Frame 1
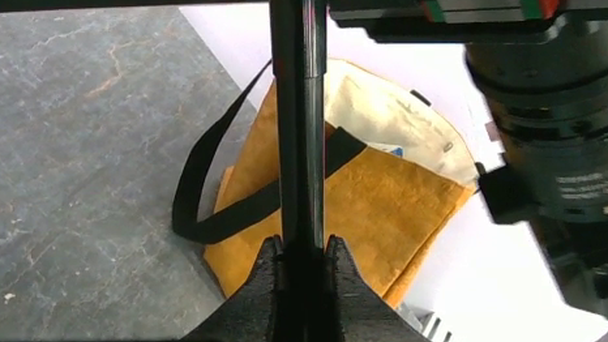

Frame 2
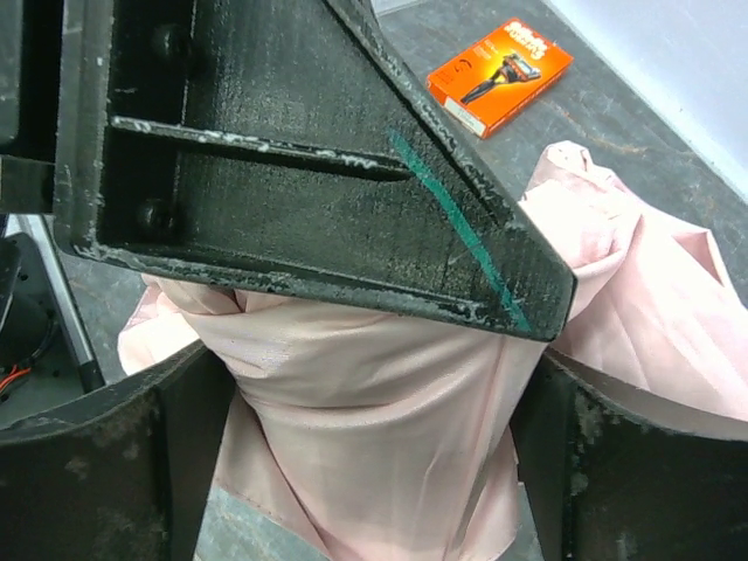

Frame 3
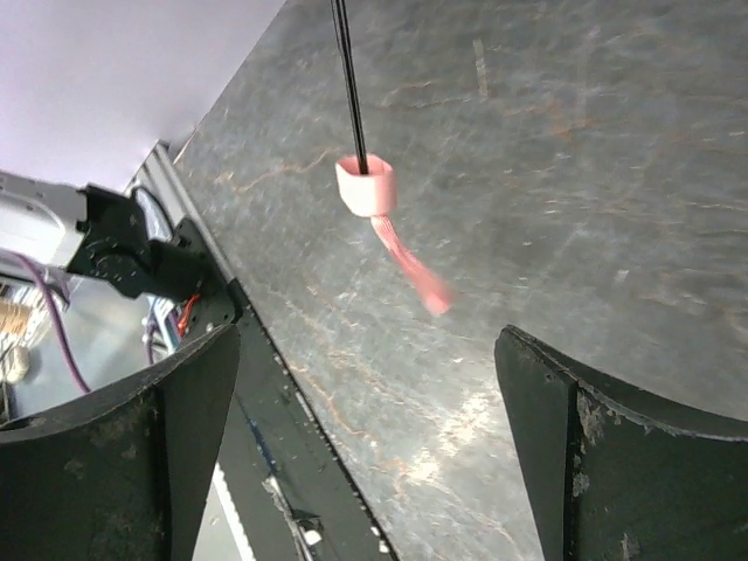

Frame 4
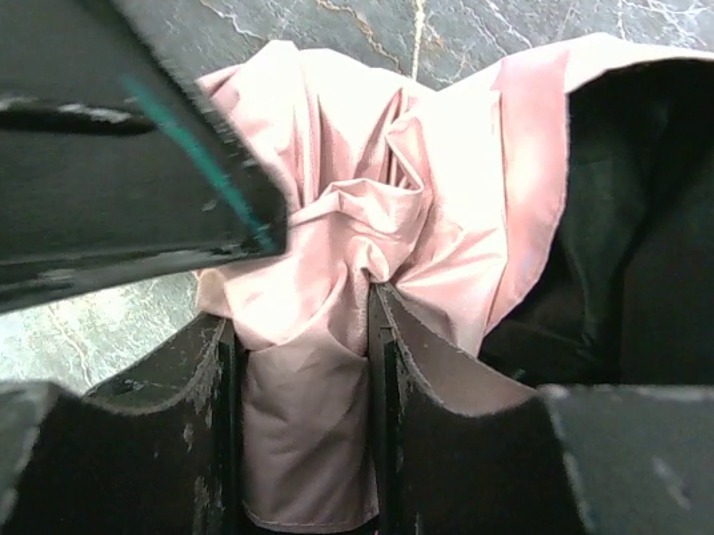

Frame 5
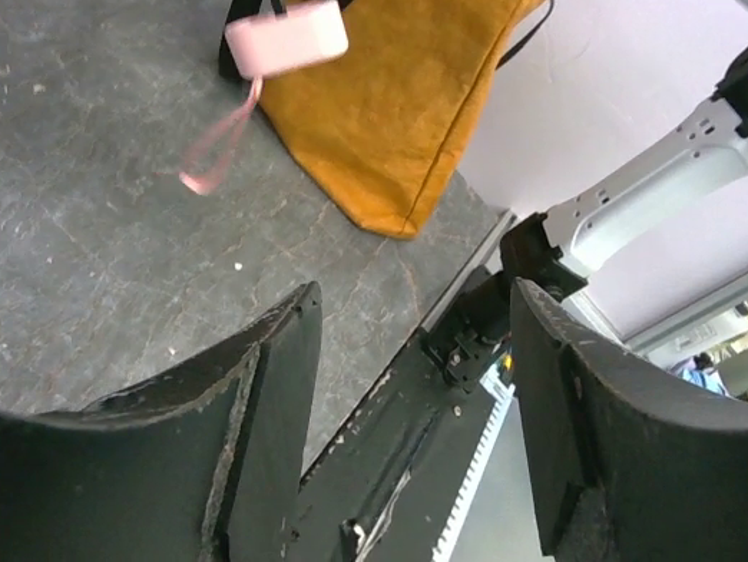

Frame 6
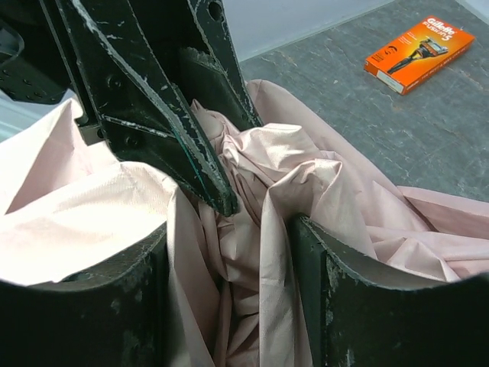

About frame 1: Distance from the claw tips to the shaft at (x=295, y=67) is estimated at 66 mm.
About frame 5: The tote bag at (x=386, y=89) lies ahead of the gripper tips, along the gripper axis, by 382 mm.
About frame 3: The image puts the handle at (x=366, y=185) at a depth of 251 mm.
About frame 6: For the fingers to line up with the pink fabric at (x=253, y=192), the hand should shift 6 mm right.
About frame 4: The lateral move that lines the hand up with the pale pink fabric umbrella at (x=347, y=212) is 9 mm right.
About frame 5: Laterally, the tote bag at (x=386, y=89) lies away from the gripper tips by 33 mm left.
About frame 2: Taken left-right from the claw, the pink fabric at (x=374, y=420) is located 2 mm right.
